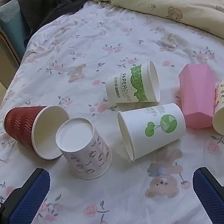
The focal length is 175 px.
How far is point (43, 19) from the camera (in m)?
0.72
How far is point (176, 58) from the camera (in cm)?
37.7
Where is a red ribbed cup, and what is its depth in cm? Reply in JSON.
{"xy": [26, 122], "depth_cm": 23.7}
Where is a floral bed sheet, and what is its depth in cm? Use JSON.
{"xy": [128, 215], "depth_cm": 20.1}
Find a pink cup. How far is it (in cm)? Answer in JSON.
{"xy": [196, 98], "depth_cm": 24.0}
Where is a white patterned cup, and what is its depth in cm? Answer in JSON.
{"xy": [86, 151], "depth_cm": 20.7}
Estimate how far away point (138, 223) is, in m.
0.19
